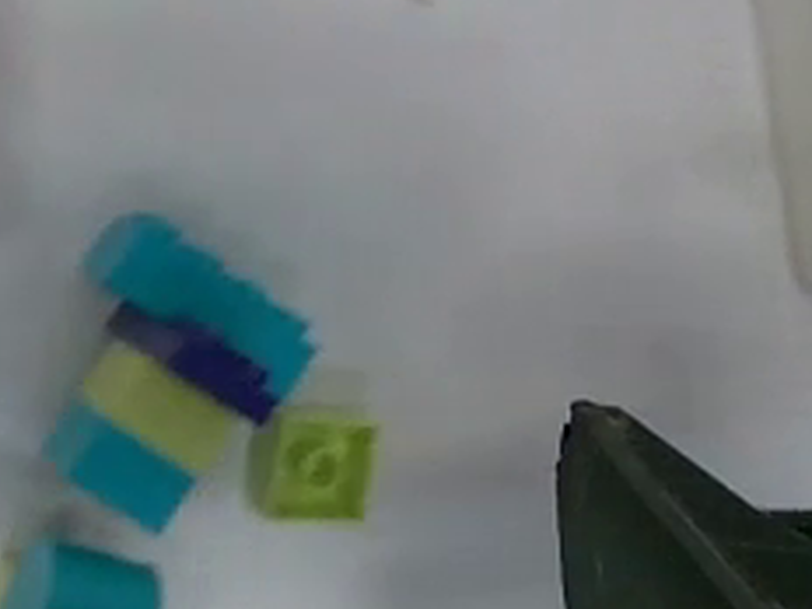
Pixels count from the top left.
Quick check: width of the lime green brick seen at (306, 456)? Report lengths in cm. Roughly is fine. 4 cm, roughly.
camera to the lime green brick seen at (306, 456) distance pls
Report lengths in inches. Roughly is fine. I'd say 16 in.
